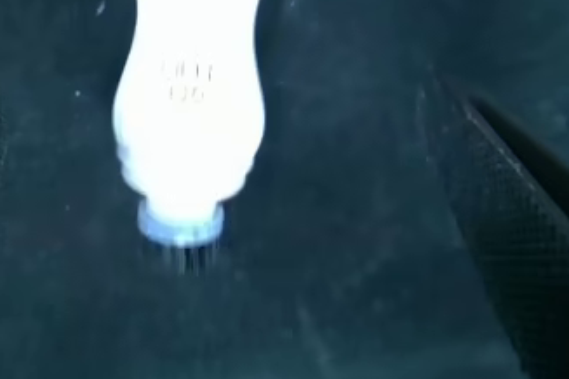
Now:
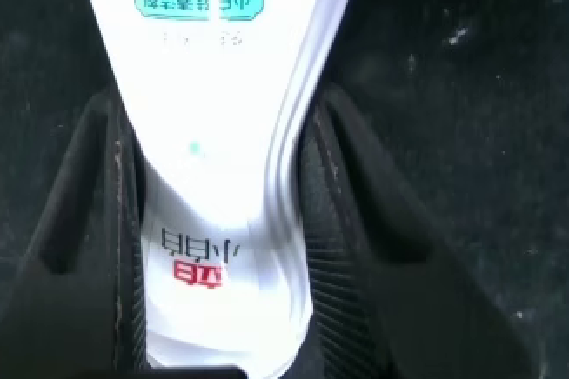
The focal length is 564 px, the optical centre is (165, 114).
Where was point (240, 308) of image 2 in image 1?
[207, 131]
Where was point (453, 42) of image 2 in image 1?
out of view
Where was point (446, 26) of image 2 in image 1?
out of view
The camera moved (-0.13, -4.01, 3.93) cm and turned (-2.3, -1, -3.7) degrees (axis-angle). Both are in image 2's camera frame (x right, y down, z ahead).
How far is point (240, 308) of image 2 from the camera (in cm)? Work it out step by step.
In image 1: (207, 131)
Lens distortion: small
Without the rotation = (207, 131) rotated by (2.3, 1, 3.7) degrees = (216, 111)
Parallax in y = 111 − 308 = -197 px
Pixels from centre = 111 − 114 = -3 px
Depth = (focal length × move down − pixels from centre × move ahead) / parallax = (564 × (-4.01) − (-3) × 3.93) / (-197) = (-2261.64 − (-11.79)) / (-197) = -2249.85 / (-197) = 11.4 cm
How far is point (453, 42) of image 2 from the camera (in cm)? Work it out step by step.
In image 1: out of view, so can't triangulate
Depth ≈ 11.8 cm
